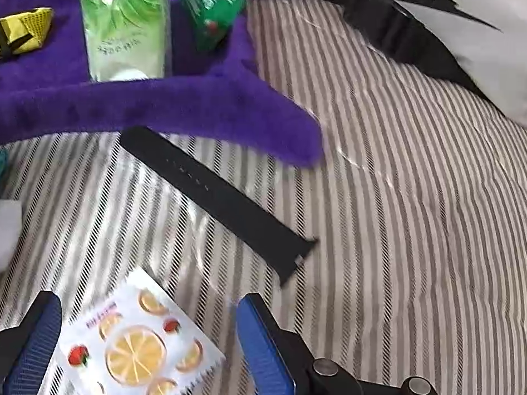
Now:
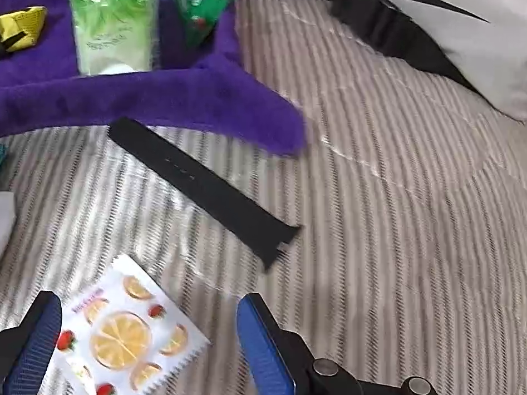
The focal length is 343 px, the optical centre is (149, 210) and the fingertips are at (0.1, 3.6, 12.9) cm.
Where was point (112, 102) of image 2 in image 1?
[123, 108]
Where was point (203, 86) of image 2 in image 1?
[218, 94]
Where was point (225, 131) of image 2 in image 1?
[239, 139]
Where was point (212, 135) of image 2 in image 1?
[227, 144]
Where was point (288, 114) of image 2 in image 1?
[303, 123]
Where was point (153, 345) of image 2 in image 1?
[168, 361]
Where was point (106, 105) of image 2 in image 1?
[117, 111]
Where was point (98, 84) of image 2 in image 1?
[109, 90]
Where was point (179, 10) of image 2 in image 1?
[190, 14]
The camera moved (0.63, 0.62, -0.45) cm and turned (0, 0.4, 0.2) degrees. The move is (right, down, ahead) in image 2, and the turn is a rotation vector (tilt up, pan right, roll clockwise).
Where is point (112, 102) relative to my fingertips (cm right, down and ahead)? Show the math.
Match in image 1: (123, 108)
Lens distortion: small
With the camera's turn undone = (123, 108) rotated by (0, -0.4, -0.2) degrees = (120, 108)
Parallax in x = 120 − 112 = 8 px, too small to triangulate
Depth ≈ 20.8 cm
Right of the camera ≈ -2.3 cm
Down from the camera ≈ -6.8 cm
From the fingertips = (right, down, depth) − fingertips = (-2.3, -6.8, 20.8) − (0.1, 3.6, 12.9) = (-2.4, -10.4, 7.9) cm
Would the fingertips close on that exact spot? no
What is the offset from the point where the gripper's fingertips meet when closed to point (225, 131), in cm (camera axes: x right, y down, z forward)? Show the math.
Match in image 1: (239, 139)
Lens distortion: too large to triangulate
Depth ≈ 19.7 cm
Right of the camera ≈ 4.5 cm
Down from the camera ≈ -4.7 cm
From the fingertips = (right, down, depth) − fingertips = (4.5, -4.7, 19.7) − (0.1, 3.6, 12.9) = (4.4, -8.3, 6.8) cm
Would the fingertips close on that exact spot? no
